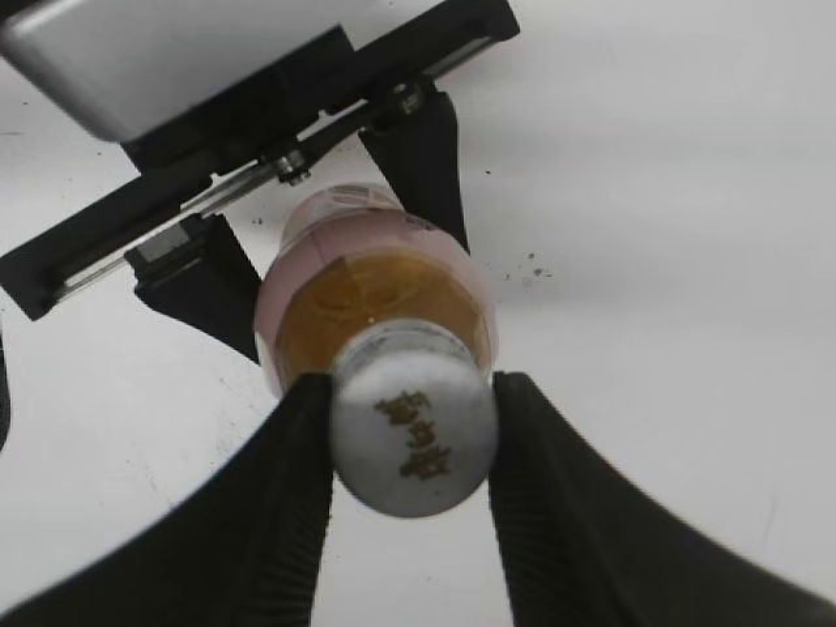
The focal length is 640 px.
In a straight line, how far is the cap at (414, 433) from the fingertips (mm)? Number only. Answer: 22
